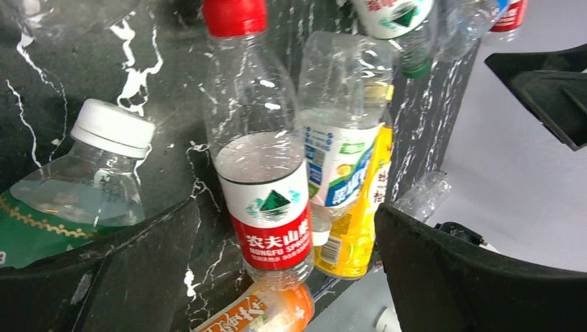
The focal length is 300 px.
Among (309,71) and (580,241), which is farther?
(580,241)

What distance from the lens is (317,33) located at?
0.227 m

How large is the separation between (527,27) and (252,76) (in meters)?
0.702

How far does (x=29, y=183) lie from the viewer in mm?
114

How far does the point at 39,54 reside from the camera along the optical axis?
130 mm

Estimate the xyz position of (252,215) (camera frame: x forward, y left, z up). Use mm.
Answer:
(201, 24, -31)

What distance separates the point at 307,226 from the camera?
0.232m

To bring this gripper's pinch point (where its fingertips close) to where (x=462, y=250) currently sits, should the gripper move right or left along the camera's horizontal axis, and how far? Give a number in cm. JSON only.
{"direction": "right", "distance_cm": 5.1}

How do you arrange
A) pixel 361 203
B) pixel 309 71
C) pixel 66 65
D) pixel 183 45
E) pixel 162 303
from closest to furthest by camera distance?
1. pixel 162 303
2. pixel 66 65
3. pixel 183 45
4. pixel 309 71
5. pixel 361 203

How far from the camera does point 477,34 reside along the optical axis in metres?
0.396

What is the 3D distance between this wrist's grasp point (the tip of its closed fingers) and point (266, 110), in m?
0.055

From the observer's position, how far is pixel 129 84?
16.1cm

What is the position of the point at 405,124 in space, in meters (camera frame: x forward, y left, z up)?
(0.474, -0.186, 0.070)

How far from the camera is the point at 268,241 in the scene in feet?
0.704

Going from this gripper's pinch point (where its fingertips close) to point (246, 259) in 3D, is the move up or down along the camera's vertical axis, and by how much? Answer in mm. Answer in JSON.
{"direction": "down", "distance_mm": 54}

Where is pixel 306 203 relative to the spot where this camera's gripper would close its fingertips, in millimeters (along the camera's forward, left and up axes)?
(70, -16, -7)

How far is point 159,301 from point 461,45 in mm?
426

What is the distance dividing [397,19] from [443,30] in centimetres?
11.9

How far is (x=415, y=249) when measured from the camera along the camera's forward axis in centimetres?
9.9

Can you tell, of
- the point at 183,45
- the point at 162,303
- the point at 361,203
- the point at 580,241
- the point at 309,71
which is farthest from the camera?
the point at 580,241

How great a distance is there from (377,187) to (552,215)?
1.977 feet

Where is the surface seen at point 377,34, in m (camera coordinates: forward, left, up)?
(0.266, -0.080, 0.120)

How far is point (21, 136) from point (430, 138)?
624 millimetres

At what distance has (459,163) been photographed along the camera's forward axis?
749 millimetres

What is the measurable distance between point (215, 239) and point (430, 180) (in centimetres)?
47.4

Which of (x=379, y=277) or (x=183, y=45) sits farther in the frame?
(x=379, y=277)

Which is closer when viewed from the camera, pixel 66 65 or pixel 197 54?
pixel 66 65
